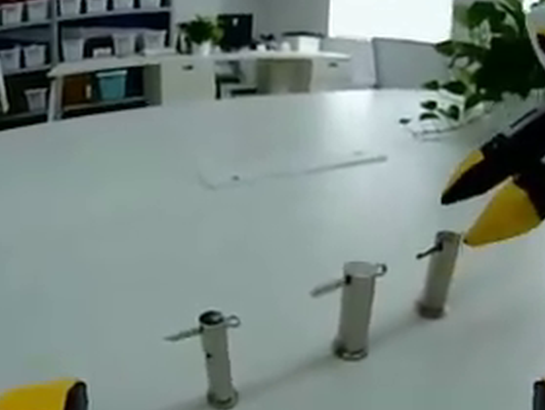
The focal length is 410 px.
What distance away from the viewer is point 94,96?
4340 millimetres

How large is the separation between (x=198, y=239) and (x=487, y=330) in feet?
0.893

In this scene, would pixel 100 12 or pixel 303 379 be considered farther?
pixel 100 12

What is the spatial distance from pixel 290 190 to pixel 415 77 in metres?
1.423

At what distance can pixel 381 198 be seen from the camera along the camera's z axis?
49.9 centimetres

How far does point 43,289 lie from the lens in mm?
309

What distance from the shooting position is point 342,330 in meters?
0.249

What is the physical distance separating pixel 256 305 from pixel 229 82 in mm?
4276

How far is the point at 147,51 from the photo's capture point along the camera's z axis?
14.146ft

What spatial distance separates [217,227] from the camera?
0.422m

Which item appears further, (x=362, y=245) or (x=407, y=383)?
(x=362, y=245)

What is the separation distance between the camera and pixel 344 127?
2.723 ft

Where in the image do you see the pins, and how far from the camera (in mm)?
(356, 311), 238 mm

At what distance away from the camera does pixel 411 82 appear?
168.4 centimetres

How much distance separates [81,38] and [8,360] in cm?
498.8

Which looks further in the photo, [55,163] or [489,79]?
[489,79]

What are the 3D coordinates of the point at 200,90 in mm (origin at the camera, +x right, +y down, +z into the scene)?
(-521, -812, 2846)

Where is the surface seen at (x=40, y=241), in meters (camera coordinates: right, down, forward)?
(-0.245, 0.037, 0.384)
